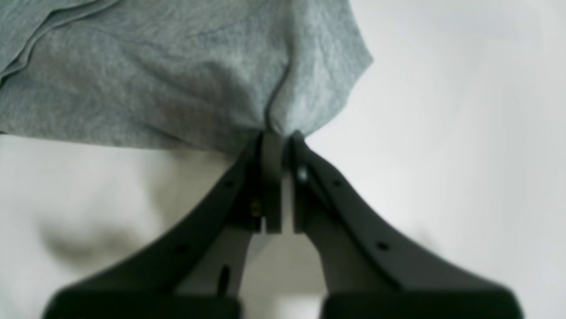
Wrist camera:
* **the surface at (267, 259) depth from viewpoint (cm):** 12
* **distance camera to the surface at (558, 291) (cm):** 12
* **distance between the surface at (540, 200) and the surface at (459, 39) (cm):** 9
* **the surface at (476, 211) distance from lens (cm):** 12
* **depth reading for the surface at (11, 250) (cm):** 12
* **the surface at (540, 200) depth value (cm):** 12
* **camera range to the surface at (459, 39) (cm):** 13
